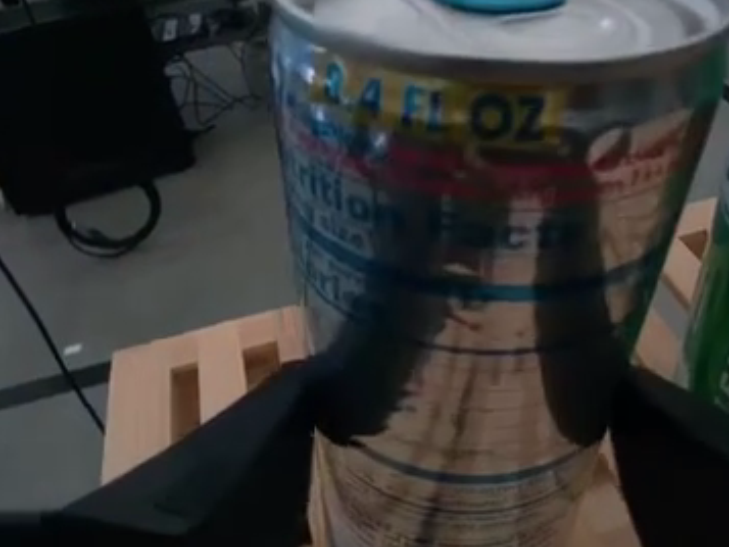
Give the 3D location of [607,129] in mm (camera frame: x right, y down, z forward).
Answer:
(25, -15, 65)

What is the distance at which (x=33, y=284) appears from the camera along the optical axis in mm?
1946

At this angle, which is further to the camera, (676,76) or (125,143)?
(125,143)

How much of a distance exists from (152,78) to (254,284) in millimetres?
802

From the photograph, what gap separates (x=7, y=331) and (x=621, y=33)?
6.572 ft

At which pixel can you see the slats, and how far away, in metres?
(201, 374), 0.220 metres

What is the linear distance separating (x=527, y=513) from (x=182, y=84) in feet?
8.604

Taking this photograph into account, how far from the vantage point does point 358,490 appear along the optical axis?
0.103m

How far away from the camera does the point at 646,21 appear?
7.0cm

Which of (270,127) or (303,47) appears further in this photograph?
(270,127)

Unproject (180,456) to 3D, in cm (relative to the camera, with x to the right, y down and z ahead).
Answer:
(-2.0, 2.0, 7.2)

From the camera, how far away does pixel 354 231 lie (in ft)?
0.255

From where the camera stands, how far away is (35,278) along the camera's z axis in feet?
6.434

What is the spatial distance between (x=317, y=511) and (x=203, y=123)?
2471mm

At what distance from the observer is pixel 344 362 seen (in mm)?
90

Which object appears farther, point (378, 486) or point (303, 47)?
point (378, 486)

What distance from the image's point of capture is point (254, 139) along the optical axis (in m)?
2.382

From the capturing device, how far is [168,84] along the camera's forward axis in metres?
2.167
